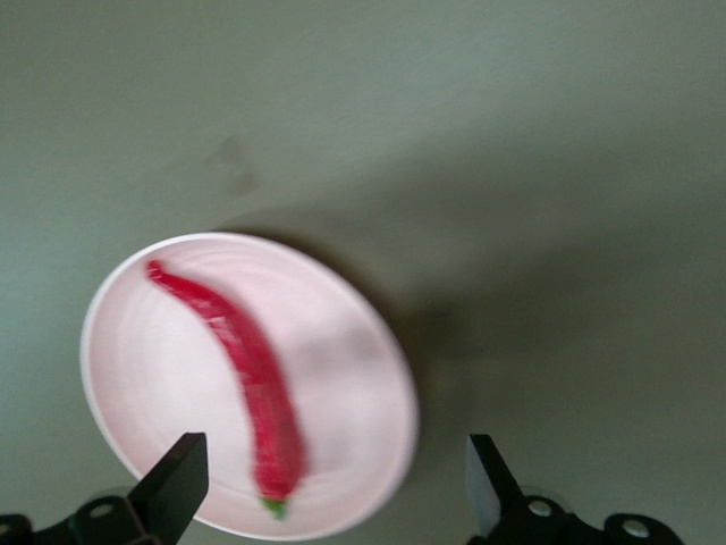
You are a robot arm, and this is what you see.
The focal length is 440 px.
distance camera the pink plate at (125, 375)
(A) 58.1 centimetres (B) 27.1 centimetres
B
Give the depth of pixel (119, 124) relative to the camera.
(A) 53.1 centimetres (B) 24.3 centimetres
B
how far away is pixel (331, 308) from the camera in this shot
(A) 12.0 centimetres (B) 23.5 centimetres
B
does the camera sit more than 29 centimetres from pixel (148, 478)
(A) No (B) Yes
A
